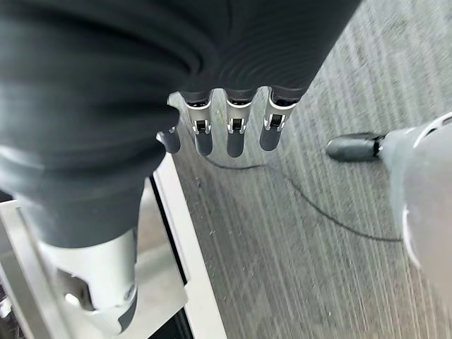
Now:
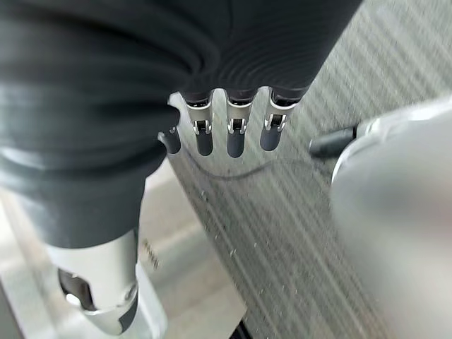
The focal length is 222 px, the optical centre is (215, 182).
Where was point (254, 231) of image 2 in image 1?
[232, 222]
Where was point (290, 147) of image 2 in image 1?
[276, 165]
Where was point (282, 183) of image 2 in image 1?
[262, 193]
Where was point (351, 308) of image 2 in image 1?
[288, 298]
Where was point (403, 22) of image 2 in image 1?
[413, 79]
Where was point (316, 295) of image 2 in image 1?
[266, 281]
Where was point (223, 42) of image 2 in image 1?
on the gripper
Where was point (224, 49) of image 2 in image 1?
on the gripper
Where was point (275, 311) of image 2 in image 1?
[234, 281]
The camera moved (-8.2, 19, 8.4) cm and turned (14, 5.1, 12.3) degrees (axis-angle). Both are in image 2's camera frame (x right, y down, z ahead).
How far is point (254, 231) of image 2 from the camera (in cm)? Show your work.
In image 1: (232, 222)
Lens distortion: small
With the camera's turn undone = (232, 222) rotated by (-14, -5.1, -12.3) degrees = (228, 278)
Disparity in y = 278 - 231 = 47 px
Pixels from centre = 278 - 182 = 96 px
Depth = (focal length · move down - pixels from centre · move ahead) / disparity = (222 · 19 - 96 · 8.4) / 47 = (4218 - 806.4) / 47 = 3411.6 / 47 = 72.6 cm
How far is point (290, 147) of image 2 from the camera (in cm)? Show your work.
In image 1: (276, 165)
Lens distortion: small
With the camera's turn undone = (276, 165) rotated by (-14, -5.1, -12.3) degrees = (256, 209)
Disparity in y = 209 - 147 = 62 px
Pixels from centre = 209 - 182 = 27 px
Depth = (focal length · move down - pixels from centre · move ahead) / disparity = (222 · 19 - 27 · 8.4) / 62 = (4218 - 226.8) / 62 = 3991.2 / 62 = 64.4 cm
